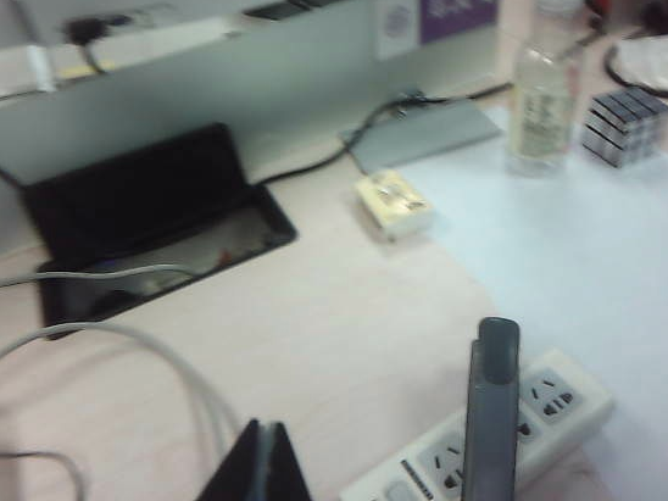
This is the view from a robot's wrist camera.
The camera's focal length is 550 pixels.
How far does the camera sit from the power strip at [558, 394]? Roughly is fine.
Around 15 in

Align with the power strip at [558, 394]: left or right?
Right

